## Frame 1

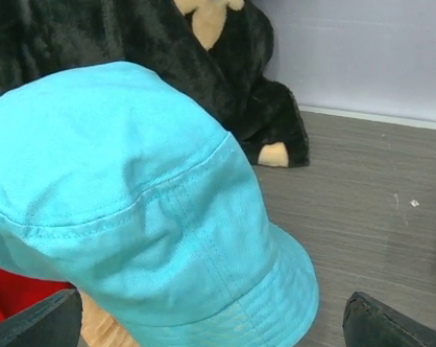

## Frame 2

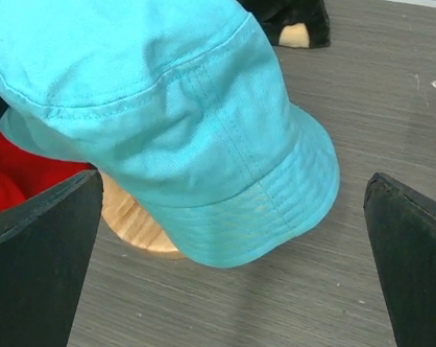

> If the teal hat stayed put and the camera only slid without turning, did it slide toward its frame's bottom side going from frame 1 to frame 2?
Yes
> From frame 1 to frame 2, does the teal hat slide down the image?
No
